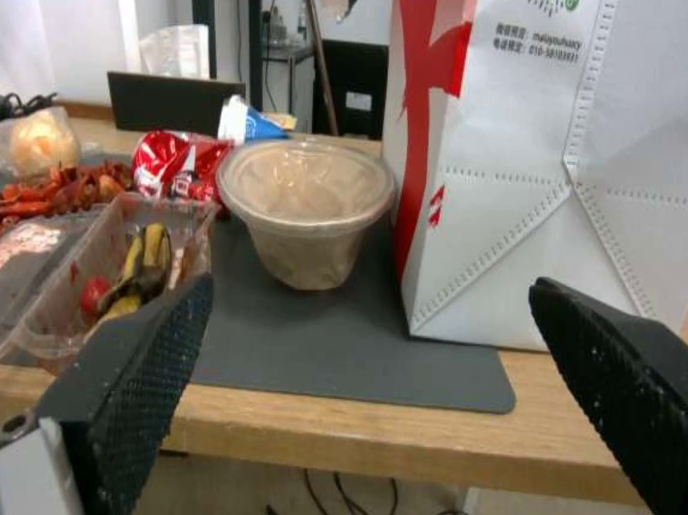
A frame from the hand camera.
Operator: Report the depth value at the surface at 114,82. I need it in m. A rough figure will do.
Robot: I'd say 0.70 m.
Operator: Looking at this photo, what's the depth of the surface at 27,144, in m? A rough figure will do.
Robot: About 0.46 m from the camera.
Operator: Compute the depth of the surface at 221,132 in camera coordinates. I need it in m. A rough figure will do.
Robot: Around 0.46 m.
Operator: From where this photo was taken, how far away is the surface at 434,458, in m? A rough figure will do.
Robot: Estimated at 0.21 m.
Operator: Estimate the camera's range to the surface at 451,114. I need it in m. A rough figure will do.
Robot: That's 0.23 m.
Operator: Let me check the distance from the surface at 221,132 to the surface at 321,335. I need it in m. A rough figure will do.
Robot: Estimated: 0.27 m.
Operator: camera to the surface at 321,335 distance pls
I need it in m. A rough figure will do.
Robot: 0.28 m, roughly.
